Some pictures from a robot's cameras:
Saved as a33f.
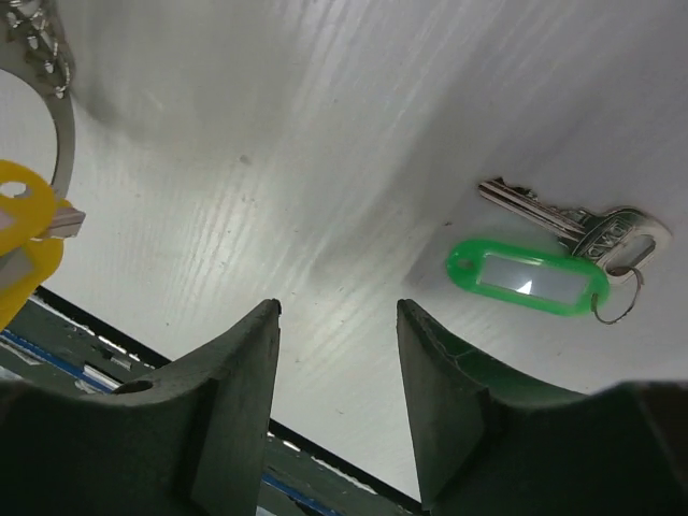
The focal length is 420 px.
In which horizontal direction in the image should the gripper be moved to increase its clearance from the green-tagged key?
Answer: Left
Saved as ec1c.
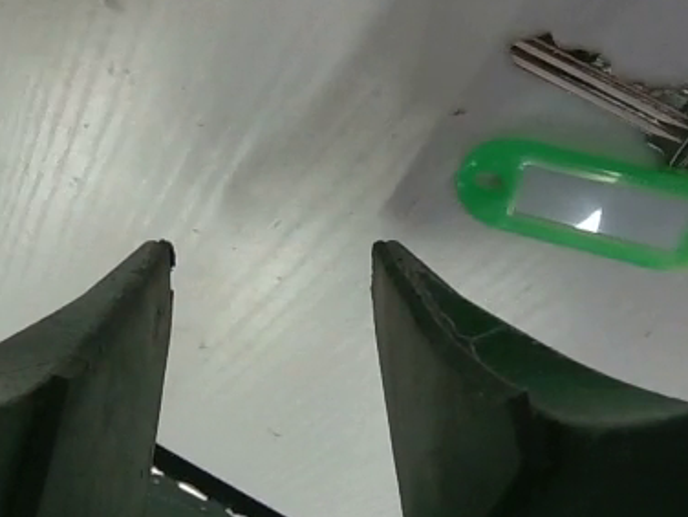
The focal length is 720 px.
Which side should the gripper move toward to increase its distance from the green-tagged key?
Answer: Left
